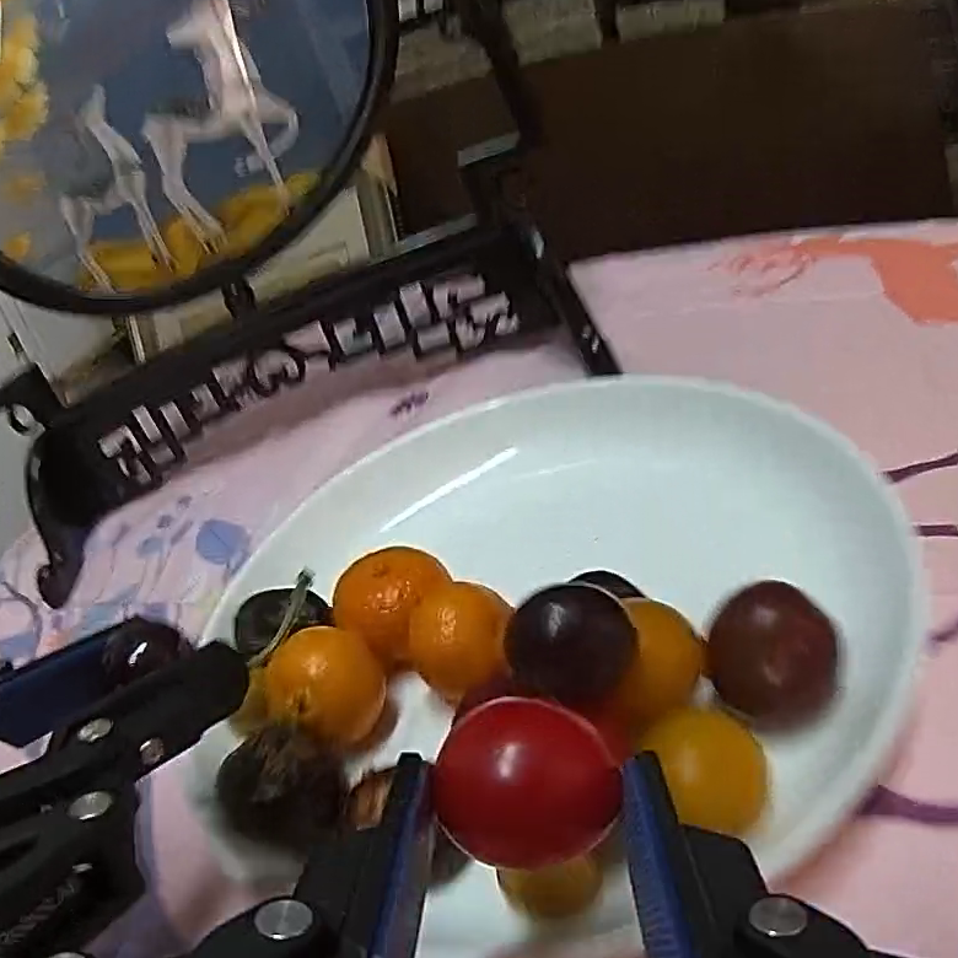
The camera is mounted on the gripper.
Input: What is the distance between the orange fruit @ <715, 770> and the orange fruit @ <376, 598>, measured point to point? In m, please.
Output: 0.133
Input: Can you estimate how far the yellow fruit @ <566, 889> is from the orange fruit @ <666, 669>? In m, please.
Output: 0.061
